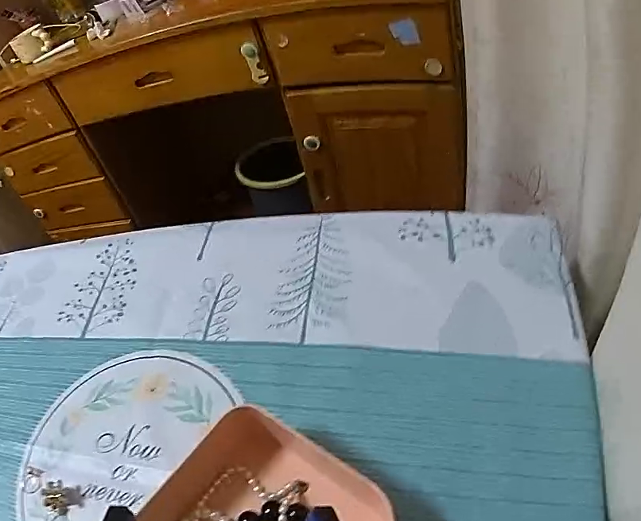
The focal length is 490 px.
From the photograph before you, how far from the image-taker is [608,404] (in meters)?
0.274

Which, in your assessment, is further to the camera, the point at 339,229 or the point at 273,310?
the point at 339,229

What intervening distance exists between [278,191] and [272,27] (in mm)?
479

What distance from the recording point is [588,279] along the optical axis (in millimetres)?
401

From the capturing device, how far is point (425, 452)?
11.24 inches

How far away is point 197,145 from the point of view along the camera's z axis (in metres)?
1.459

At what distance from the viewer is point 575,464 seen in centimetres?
26.3

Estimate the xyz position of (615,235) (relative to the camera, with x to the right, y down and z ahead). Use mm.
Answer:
(251, -39, 362)

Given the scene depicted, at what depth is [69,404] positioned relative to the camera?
13.99 inches

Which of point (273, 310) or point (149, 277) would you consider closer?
point (273, 310)

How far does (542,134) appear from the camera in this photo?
513 mm

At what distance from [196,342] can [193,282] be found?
6.8cm

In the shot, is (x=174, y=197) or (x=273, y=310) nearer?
(x=273, y=310)

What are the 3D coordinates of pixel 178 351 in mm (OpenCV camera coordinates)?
(-113, 72, 373)

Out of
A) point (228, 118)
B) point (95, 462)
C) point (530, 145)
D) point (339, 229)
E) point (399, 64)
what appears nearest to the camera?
point (95, 462)

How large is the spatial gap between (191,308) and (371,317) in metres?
0.153

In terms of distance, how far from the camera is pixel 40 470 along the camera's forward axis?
31.3cm

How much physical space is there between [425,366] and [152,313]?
23.5cm

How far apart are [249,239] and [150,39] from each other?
642 mm

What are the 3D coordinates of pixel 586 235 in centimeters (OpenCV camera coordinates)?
(24.1, -3.8, 39.8)

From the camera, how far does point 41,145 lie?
1.072m

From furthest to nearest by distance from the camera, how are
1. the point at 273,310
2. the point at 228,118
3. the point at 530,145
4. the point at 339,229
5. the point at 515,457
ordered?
the point at 228,118, the point at 530,145, the point at 339,229, the point at 273,310, the point at 515,457

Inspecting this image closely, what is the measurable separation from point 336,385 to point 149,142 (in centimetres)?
114.1
